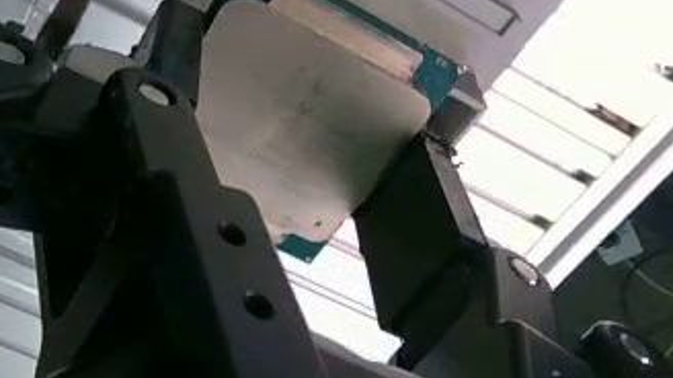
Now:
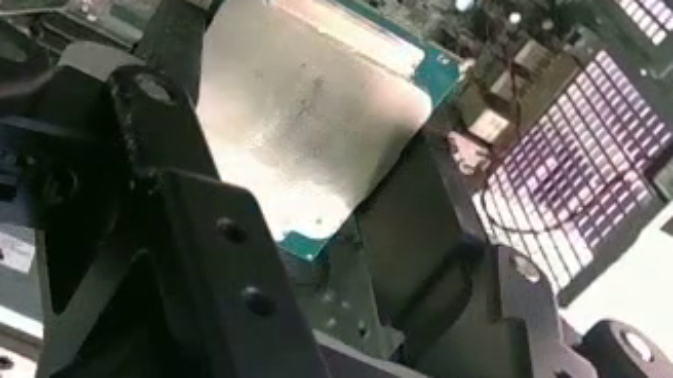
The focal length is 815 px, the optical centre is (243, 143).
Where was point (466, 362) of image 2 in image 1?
on the gripper
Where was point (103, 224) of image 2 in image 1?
on the gripper
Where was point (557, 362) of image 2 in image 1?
on the gripper
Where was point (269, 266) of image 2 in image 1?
on the gripper
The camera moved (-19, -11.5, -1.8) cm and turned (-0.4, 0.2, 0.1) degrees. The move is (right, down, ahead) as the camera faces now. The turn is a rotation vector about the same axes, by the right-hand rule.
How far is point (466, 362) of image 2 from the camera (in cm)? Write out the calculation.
In image 1: it moves with the camera, so can't triangulate
Depth ~ 10.4 cm
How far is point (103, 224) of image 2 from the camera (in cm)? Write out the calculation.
In image 1: it moves with the camera, so can't triangulate
Depth ~ 10.2 cm
